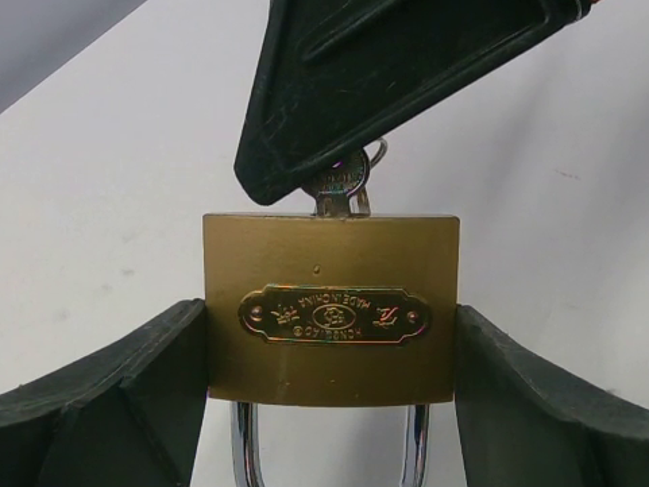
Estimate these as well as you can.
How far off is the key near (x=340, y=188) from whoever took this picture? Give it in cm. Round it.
15 centimeters
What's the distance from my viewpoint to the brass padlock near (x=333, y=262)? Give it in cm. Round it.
14 centimeters
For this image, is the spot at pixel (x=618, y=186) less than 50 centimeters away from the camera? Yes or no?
yes
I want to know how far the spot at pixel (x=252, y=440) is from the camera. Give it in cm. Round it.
15 centimeters
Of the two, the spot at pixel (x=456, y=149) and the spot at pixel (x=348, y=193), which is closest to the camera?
the spot at pixel (x=348, y=193)
